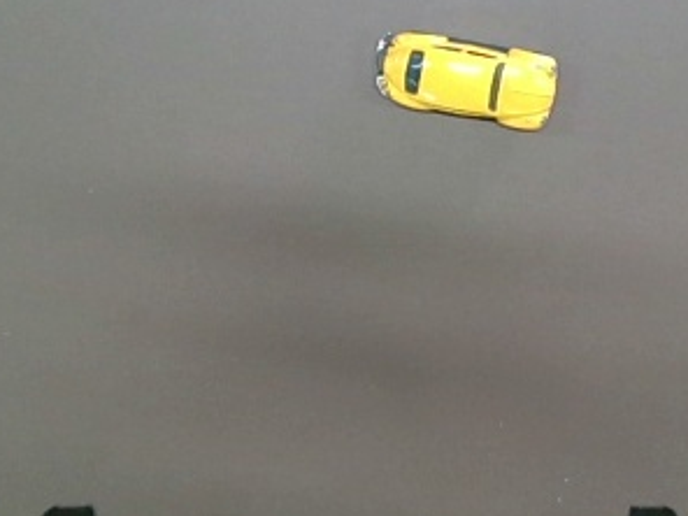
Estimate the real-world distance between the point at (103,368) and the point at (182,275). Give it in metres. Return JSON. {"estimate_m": 0.088}
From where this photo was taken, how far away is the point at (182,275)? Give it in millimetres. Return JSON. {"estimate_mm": 615}
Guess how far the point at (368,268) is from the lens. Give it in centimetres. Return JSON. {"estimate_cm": 60.0}
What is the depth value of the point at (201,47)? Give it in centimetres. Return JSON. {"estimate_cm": 57.3}
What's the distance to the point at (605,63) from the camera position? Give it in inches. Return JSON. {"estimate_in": 21.6}
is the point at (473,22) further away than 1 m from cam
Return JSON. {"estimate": false}
